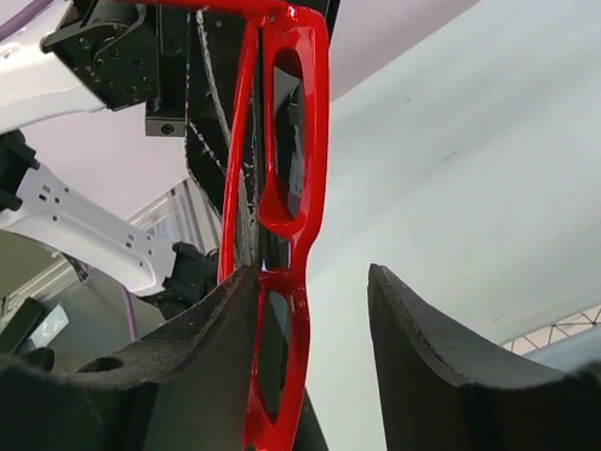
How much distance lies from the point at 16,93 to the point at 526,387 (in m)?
0.361

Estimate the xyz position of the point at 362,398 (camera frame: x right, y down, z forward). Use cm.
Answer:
(7.2, 19.7, 54.2)

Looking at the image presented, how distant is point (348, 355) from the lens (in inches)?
22.74

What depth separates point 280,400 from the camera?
0.156m

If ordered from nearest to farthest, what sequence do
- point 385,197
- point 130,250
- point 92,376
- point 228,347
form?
point 92,376 → point 228,347 → point 130,250 → point 385,197

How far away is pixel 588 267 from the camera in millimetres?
494

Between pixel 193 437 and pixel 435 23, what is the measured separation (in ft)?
2.976

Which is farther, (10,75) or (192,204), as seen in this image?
(192,204)

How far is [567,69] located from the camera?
0.630 m

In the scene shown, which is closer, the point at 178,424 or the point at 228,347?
the point at 178,424

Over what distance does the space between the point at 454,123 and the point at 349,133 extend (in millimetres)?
172

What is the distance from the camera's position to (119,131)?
2.615ft

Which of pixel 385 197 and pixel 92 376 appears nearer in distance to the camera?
pixel 92 376

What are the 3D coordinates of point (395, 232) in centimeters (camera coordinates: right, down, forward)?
(12.8, 0.9, 63.4)

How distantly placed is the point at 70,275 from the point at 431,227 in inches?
27.98

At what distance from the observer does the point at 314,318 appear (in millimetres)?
628

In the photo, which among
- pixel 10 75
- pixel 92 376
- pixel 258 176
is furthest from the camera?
pixel 10 75

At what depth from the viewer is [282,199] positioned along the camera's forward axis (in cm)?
15.3

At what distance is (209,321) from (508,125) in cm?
63.5

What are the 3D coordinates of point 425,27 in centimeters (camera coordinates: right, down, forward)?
(22.7, -35.9, 84.1)

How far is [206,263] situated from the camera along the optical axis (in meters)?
0.645

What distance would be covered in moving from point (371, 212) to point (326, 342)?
19.1 cm

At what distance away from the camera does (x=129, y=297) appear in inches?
32.29
